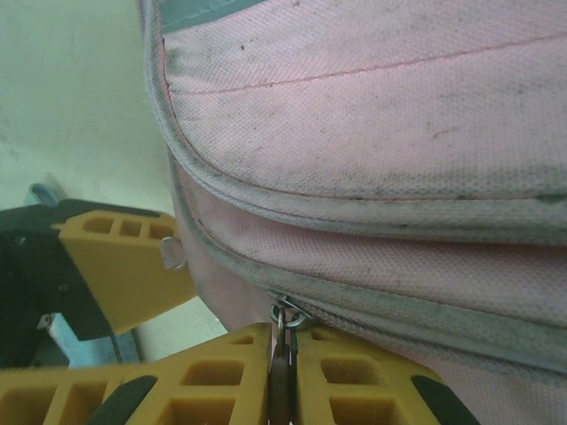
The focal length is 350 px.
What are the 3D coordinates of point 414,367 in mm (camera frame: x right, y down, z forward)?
(25, 30, 66)

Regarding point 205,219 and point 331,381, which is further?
point 205,219

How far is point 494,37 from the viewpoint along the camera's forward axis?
0.065m

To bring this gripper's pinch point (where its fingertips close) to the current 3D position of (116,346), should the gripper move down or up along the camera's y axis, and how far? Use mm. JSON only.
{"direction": "down", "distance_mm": 63}

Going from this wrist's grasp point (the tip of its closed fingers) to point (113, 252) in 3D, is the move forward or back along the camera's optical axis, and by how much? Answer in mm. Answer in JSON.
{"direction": "forward", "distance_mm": 40}

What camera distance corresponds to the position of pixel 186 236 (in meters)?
0.116

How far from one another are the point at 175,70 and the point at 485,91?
0.287 ft

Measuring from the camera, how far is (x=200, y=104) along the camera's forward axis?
0.102 m

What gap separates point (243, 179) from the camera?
0.087m

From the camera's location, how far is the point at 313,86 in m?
0.086

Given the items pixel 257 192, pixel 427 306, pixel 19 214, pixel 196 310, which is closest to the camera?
pixel 427 306

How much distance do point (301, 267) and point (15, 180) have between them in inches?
14.94

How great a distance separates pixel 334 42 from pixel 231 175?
41 mm

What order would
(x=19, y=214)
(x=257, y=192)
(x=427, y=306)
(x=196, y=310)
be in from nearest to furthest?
(x=427, y=306), (x=257, y=192), (x=19, y=214), (x=196, y=310)

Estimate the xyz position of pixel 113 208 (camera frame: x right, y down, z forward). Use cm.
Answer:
(-7.1, -0.1, 14.7)

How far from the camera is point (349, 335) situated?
79 mm

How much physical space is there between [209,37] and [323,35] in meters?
0.039

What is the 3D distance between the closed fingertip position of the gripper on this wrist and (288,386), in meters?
0.026

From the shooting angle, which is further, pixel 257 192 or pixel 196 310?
pixel 196 310

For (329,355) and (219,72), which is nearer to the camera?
(329,355)

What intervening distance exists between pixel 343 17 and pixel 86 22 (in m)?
0.257

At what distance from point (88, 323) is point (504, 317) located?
0.513 feet

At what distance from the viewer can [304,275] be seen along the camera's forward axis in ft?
0.248

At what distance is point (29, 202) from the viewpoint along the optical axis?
294 mm

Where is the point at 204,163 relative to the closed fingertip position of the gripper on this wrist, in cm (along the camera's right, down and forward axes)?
(-2.1, -4.7, 0.0)

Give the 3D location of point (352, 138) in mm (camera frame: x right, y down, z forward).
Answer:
(16, -16, 77)

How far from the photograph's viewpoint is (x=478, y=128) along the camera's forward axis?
0.064 meters
